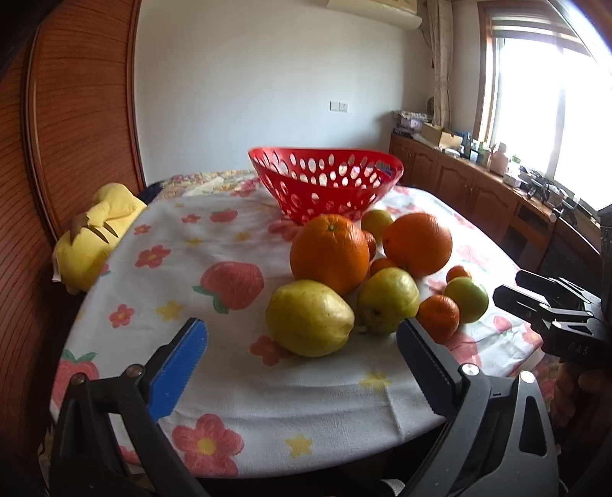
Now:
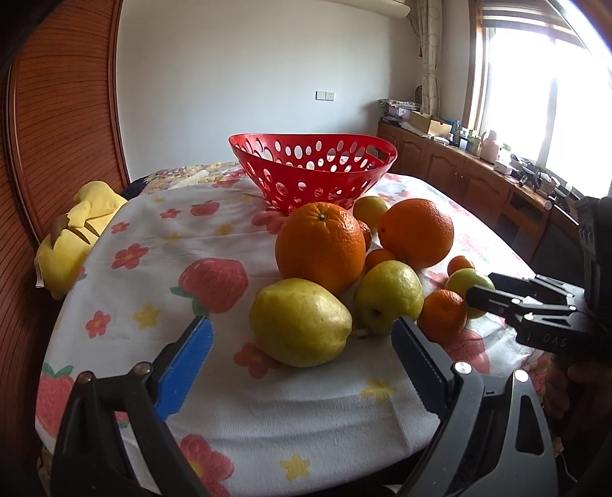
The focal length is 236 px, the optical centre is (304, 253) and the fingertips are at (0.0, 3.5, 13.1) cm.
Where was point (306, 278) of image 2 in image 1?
[316, 280]
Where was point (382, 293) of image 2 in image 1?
[382, 296]
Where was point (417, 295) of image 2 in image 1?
[413, 298]
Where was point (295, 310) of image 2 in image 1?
[306, 305]
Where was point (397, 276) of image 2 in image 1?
[395, 281]
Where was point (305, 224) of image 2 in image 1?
[316, 234]
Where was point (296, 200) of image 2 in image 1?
[309, 211]
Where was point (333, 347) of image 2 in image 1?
[337, 339]
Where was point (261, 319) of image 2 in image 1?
[276, 314]
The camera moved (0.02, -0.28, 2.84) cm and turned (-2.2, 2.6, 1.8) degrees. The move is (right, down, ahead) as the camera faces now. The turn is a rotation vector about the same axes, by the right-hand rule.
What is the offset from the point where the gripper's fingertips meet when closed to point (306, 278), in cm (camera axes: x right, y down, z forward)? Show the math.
In image 1: (316, 280)
Lens distortion: small
Corrected for the turn = (316, 280) rotated by (2.2, -2.6, -1.8) degrees = (306, 271)
Parallax in y = 271 - 278 = -7 px, too small to triangulate
Depth ≈ 17.6 cm
Right of the camera = (x - centre x) · depth / focal length = (306 - 304) · 17.6 / 236 = 0.1 cm
Down from the camera = (y - centre y) · depth / focal length = (278 - 253) · 17.6 / 236 = 1.9 cm
From the fingertips = (right, down, depth) - fingertips = (0.1, 1.9, 17.6) - (0.0, 3.5, 13.1) = (0.1, -1.6, 4.5) cm
Between the fingers? no
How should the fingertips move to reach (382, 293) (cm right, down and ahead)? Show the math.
In image 1: (382, 296)
Lens distortion: small
Corrected for the turn = (382, 296) rotated by (2.2, -2.6, -1.8) degrees = (371, 284)
Parallax in x = 371 - 382 = -11 px
Pixels from centre = 371 - 304 = 67 px
Depth = (focal length · move right - pixels from centre · move ahead) / parallax = (236 · 0.02 - 67 · 2.84) / (-11) = (4.72 - 190.28) / (-11) = -185.56 / (-11) = 16.9 cm
Right of the camera ≈ 5.9 cm
Down from the camera ≈ 3.0 cm
From the fingertips = (right, down, depth) - fingertips = (5.9, 3.0, 16.9) - (0.0, 3.5, 13.1) = (5.9, -0.5, 3.8) cm
Between the fingers? no
